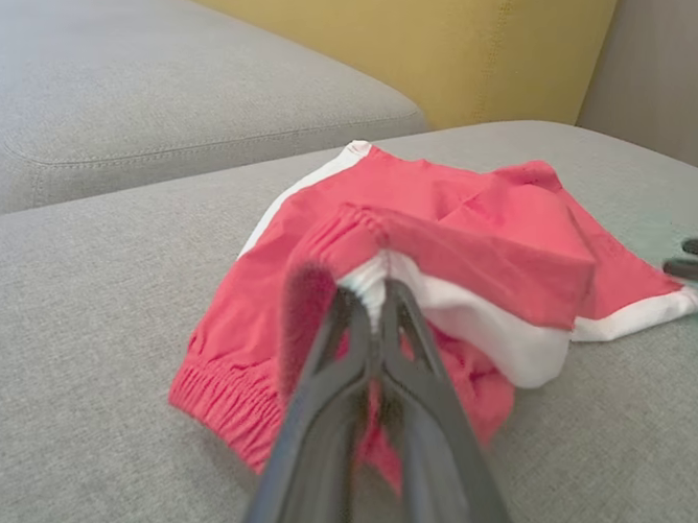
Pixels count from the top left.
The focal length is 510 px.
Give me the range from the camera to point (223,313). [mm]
Its depth is about 187 mm.
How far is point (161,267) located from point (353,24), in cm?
The distance is about 77.4 cm.
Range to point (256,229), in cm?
29.7 cm or so.
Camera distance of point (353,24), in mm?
Close to 909 mm.
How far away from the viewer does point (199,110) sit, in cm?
That's 58.8 cm.
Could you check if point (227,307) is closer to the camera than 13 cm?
No
